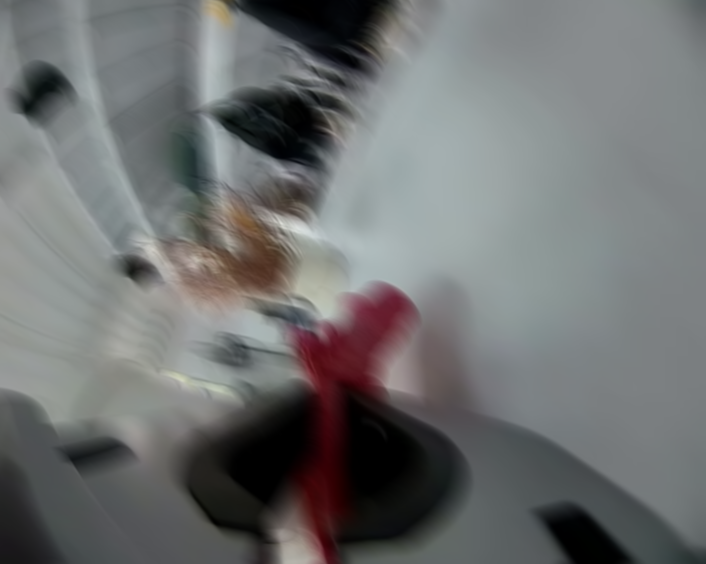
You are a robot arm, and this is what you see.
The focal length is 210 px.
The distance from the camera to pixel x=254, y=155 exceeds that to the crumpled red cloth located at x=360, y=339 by 774 millimeters.
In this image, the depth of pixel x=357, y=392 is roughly 94 millimeters.
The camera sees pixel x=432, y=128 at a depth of 172 millimeters.
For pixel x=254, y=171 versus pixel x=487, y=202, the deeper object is pixel x=254, y=171.
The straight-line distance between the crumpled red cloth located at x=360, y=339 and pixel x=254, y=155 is 1106 millimeters.
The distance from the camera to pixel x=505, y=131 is 96 millimeters.
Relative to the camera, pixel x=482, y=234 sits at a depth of 105 millimeters.
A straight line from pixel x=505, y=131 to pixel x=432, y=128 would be 96 millimeters long.
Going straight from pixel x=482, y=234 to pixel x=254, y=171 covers 1174 millimeters.
